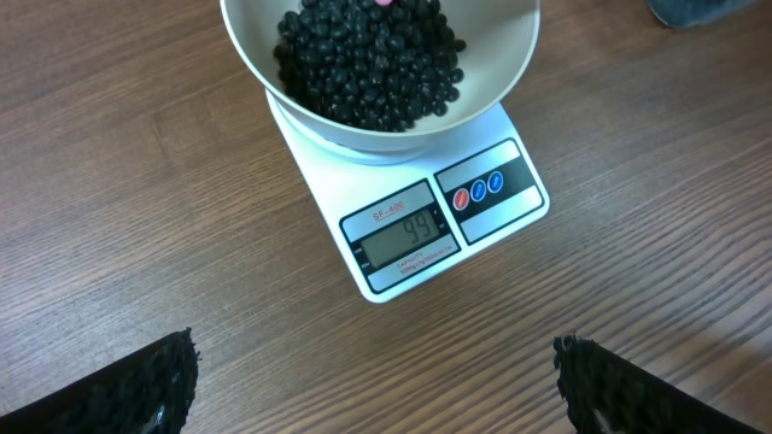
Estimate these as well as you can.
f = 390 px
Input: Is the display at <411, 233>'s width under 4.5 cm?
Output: yes
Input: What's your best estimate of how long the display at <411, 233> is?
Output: 5 cm
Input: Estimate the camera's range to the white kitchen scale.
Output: 27 cm
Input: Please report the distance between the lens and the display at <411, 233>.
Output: 27 cm
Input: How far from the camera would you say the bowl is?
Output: 25 cm
